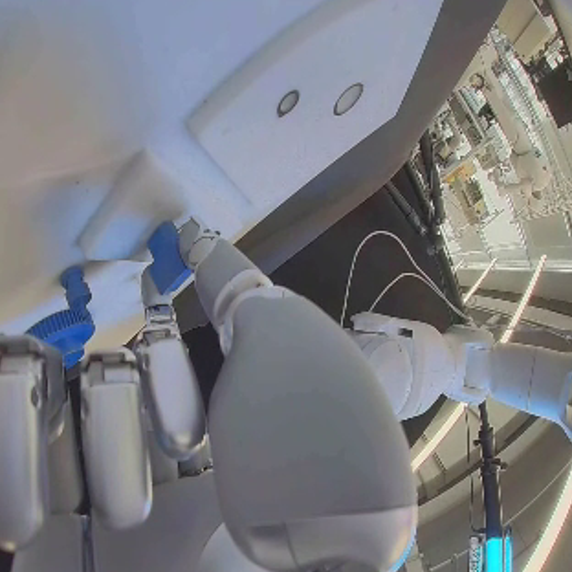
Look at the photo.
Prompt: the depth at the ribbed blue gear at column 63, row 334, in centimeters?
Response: The depth is 11.2 centimeters.

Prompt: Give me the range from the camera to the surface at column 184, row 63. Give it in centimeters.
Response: Depth: 6.3 centimeters.

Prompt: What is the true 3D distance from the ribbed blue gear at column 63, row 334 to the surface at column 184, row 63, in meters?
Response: They're about 0.146 meters apart.

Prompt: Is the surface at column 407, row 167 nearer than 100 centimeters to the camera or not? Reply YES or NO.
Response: YES

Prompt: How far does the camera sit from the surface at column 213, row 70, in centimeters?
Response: I'd estimate 7.4 centimeters.

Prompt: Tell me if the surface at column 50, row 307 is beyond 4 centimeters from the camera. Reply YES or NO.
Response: YES

